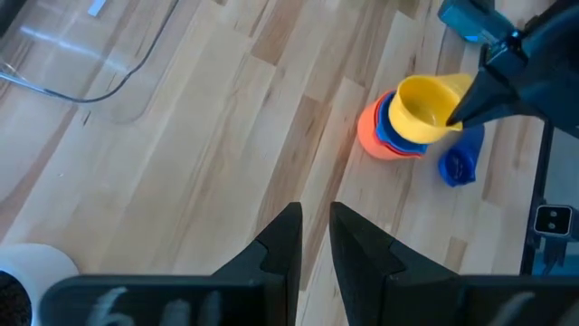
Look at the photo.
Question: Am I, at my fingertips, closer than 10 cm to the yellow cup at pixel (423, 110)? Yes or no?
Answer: no

